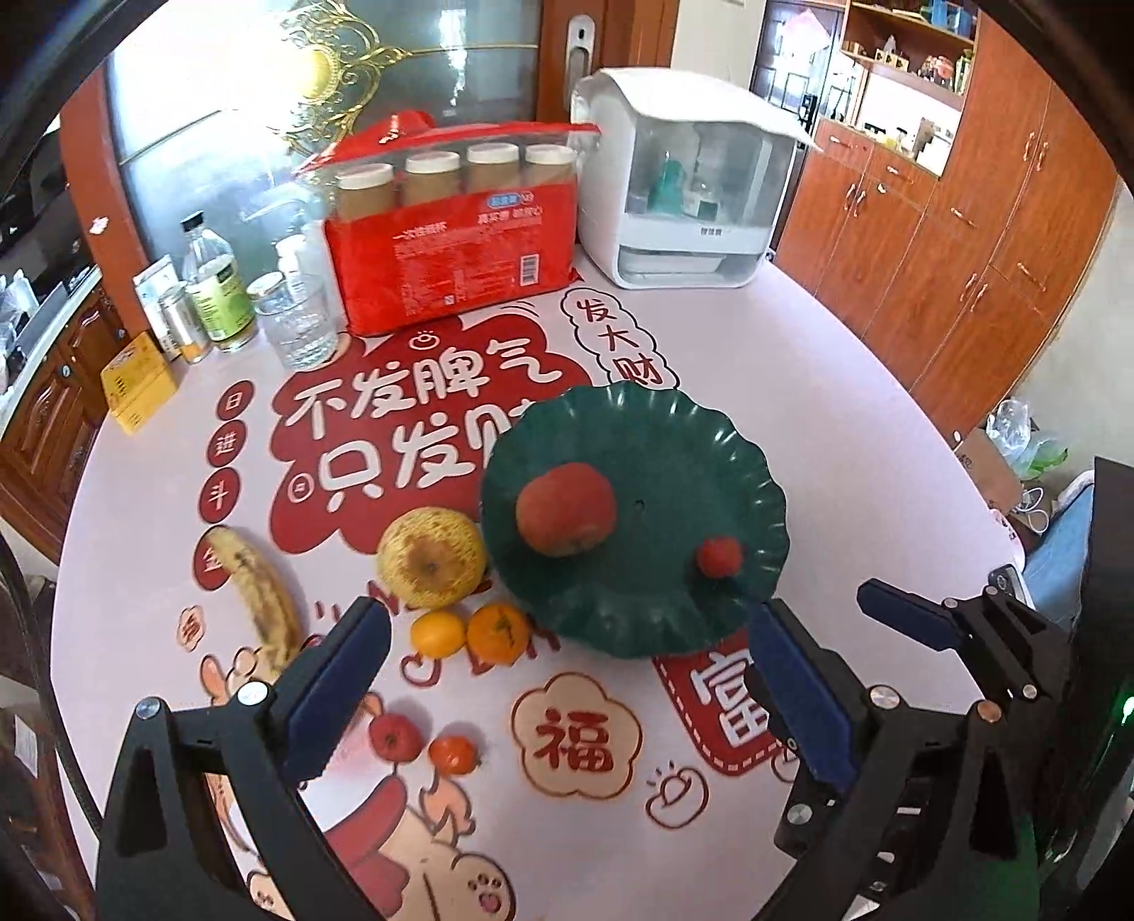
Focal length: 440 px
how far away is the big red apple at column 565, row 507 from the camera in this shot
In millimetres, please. 270 millimetres
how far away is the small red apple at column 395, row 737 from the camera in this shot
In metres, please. 0.209 metres
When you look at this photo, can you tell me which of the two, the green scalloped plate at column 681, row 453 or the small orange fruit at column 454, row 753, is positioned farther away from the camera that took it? The green scalloped plate
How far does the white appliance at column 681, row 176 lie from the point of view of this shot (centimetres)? 41.3 centimetres
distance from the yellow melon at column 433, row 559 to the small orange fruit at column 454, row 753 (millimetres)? 120 millimetres
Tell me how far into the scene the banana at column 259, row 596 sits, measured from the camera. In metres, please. 0.241 metres
